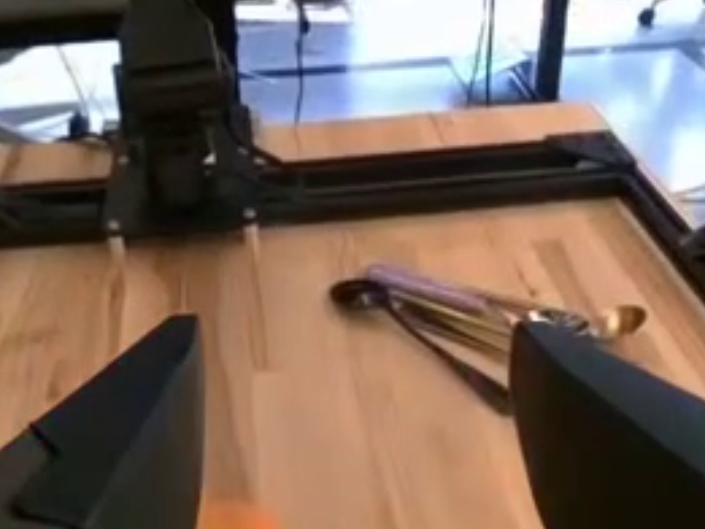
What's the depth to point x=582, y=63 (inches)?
About 122.0 inches from the camera.
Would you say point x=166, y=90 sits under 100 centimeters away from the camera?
yep
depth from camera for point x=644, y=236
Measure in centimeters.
I'd say 69.6 centimeters.
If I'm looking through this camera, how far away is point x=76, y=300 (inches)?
I'd say 24.8 inches.
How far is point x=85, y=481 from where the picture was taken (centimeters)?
Close to 6.4 centimeters.
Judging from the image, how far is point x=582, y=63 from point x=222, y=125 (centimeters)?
My estimate is 262.8 centimeters.
